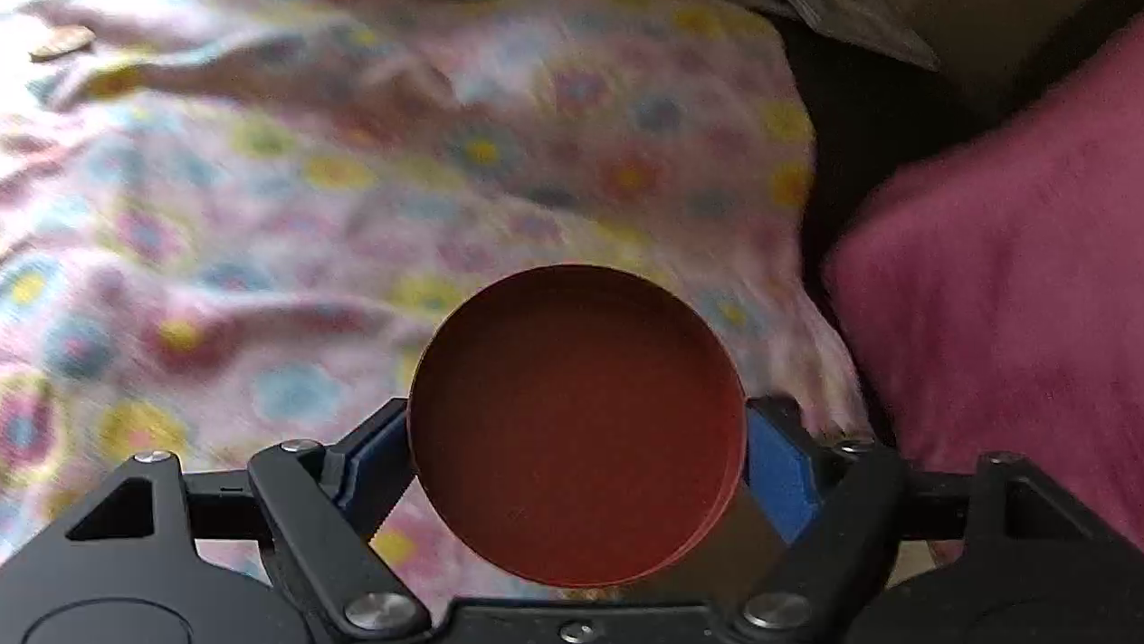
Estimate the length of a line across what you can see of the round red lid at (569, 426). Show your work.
Physical span ≈ 7.2 cm
Edge pixels: (407, 426), (747, 426)
Span in the image = 747 − 407 = 340 px
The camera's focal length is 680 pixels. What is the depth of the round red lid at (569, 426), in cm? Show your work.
Distance from the camera = focal length × physical span ÷ span in the image = 680 × 7.2 ÷ 340 = 14.4 cm
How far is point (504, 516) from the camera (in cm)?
13.0
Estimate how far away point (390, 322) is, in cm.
40.5
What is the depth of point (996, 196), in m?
0.502
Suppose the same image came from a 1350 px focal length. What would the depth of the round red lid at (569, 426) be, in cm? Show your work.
Distance from the camera = focal length × physical span ÷ span in the image = 1350 × 7.2 ÷ 340 = 28.6 cm
